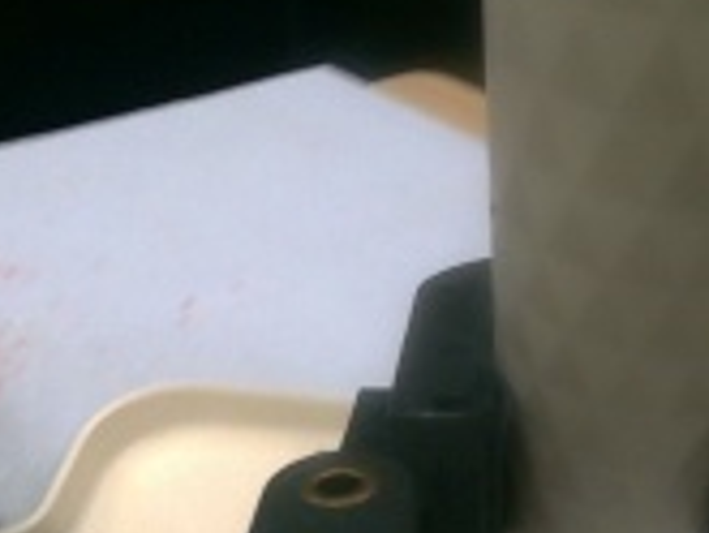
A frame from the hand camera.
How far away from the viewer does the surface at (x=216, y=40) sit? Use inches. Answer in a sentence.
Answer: Along the camera's viewing axis, the surface at (x=216, y=40) is 54.6 in out.
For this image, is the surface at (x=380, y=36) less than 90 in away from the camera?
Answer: yes
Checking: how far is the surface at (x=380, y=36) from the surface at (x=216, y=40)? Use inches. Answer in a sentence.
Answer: The distance separating the surface at (x=380, y=36) and the surface at (x=216, y=40) is roughly 12.1 in.
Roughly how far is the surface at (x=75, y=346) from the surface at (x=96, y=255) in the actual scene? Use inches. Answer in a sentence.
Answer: The surface at (x=75, y=346) and the surface at (x=96, y=255) sit about 2.7 in from each other.
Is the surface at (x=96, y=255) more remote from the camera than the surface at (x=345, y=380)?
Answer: yes
